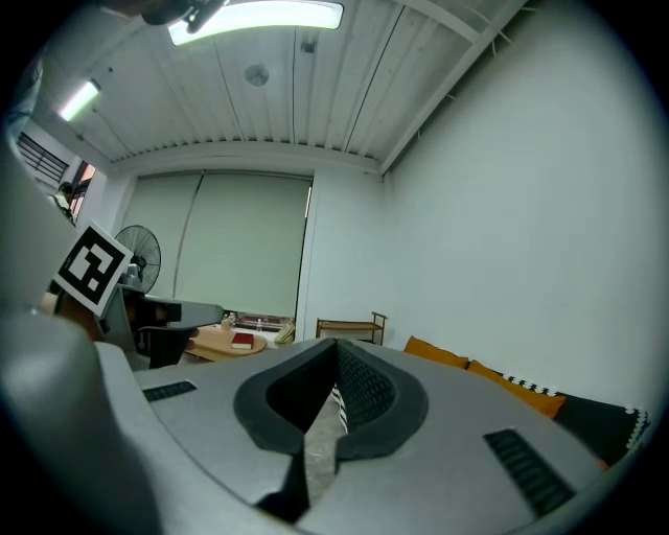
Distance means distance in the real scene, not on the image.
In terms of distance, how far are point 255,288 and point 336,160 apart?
6.758ft

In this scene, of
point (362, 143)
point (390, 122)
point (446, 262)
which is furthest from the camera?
point (362, 143)

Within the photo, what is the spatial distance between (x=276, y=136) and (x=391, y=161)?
1.642 m

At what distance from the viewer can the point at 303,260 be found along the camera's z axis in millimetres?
1839

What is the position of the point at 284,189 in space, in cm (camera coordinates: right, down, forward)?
(-71.8, -106.7, 210.0)

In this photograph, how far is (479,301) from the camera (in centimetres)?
76.5

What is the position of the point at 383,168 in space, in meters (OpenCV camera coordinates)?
(0.708, -1.389, 2.056)

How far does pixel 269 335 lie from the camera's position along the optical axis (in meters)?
1.738

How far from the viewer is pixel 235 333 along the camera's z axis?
1331mm

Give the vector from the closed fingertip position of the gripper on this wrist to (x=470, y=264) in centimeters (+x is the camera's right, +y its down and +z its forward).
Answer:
(92.0, -4.4, 76.0)

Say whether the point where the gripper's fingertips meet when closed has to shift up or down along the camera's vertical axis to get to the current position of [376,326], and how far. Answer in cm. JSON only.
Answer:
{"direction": "down", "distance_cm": 64.6}

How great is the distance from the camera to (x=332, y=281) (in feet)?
6.125

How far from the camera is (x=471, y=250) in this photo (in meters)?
0.869

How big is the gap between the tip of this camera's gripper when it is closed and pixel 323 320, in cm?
176.2

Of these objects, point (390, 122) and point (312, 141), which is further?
point (312, 141)

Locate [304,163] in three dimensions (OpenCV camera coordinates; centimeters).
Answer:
(-43.0, -143.7, 202.7)

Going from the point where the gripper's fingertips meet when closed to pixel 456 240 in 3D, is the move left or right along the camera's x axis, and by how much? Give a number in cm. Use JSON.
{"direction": "right", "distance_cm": 91.7}

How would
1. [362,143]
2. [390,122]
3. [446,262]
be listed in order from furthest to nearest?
[362,143] > [390,122] > [446,262]

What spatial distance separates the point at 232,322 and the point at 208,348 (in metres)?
0.819

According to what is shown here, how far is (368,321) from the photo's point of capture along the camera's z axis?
187.0 cm

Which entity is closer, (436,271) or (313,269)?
(436,271)

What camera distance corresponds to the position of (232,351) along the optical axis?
3.459 ft

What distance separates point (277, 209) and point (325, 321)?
5.222ft

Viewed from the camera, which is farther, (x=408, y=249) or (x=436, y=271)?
(x=408, y=249)

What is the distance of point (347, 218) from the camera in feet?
6.607

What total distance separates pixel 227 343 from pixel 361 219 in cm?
204.2

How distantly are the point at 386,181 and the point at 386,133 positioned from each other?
686mm
